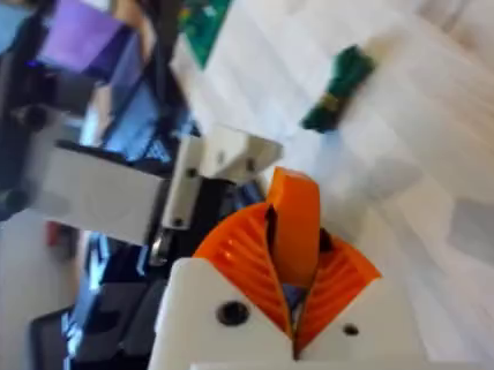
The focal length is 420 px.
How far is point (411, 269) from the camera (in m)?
0.364
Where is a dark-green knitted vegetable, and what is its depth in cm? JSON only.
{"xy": [353, 62], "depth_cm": 41.9}
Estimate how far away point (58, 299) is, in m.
2.605
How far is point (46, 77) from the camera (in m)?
1.843
